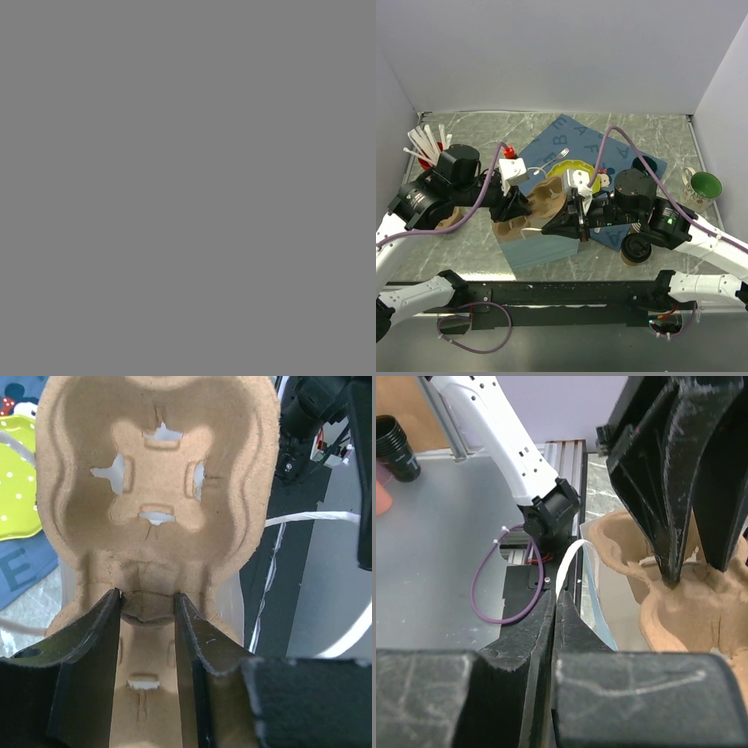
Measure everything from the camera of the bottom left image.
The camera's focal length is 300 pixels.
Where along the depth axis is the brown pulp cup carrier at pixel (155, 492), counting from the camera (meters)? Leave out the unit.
0.158

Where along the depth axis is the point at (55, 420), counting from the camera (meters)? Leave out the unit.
0.113

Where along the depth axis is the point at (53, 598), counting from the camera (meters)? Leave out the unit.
0.421

